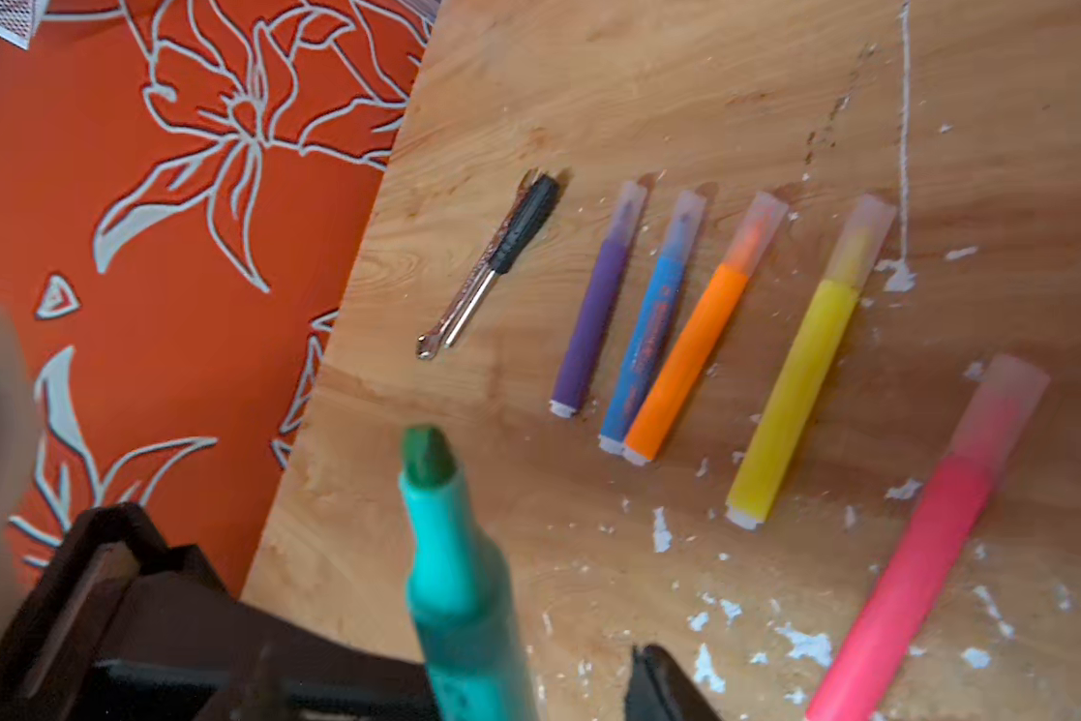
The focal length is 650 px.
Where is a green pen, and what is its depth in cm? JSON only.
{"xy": [461, 600], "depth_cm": 8.4}
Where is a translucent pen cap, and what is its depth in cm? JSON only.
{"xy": [867, 225], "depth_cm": 26.3}
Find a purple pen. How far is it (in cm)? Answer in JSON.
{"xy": [609, 269], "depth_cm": 37.7}
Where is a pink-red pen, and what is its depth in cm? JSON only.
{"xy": [957, 491], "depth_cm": 20.7}
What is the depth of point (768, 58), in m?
0.345
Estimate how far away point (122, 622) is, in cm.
13.1
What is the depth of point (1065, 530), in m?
0.191
